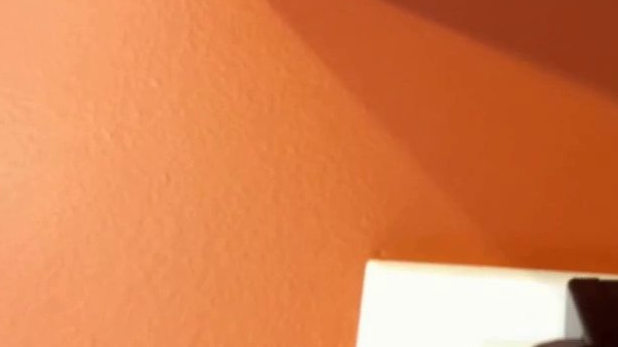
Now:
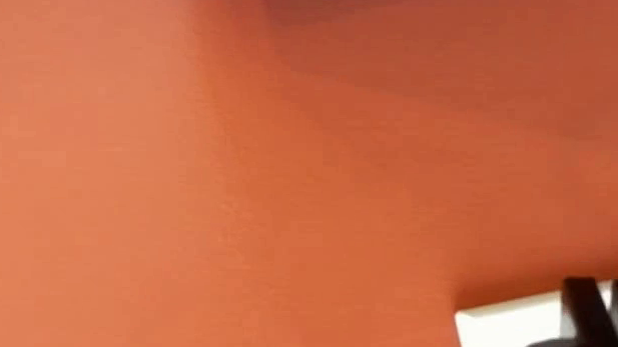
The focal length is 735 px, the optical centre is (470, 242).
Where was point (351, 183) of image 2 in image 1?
[302, 86]
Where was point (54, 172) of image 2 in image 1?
[2, 18]
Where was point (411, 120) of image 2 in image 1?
[400, 29]
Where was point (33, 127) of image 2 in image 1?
out of view
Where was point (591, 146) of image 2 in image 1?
out of view
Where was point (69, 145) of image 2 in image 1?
out of view
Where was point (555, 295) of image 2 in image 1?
[512, 273]
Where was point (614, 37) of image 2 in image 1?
out of view
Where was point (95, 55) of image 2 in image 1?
out of view
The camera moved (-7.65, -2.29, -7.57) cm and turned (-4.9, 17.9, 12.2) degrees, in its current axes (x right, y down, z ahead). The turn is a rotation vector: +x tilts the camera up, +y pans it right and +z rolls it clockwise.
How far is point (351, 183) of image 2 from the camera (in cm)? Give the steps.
In image 1: (302, 86)
Lens distortion: small
Without the rotation = (302, 86) rotated by (4.9, -17.9, -12.2) degrees = (-17, 64)
Shift in x = -17 − 351 = -368 px
Pixels from centre = -17 − 470 = -487 px
Depth = (focal length × move right − pixels from centre × move ahead) / shift = (735 × (-7.65) − (-487) × (-7.57)) / (-368) = (-5622.75 − 3686.59) / (-368) = -9309.34 / (-368) = 25.3 cm
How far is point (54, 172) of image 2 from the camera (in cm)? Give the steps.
In image 1: (2, 18)
Lens distortion: small
Without the rotation = (2, 18) rotated by (4.9, -17.9, -12.2) degrees = (-509, 32)
Shift in x = -509 − 54 = -563 px
Pixels from centre = -509 − 470 = -979 px
Depth = (focal length × move right − pixels from centre × move ahead) / shift = (735 × (-7.65) − (-979) × (-7.57)) / (-563) = (-5622.75 − 7411.03) / (-563) = -13033.78 / (-563) = 23.2 cm
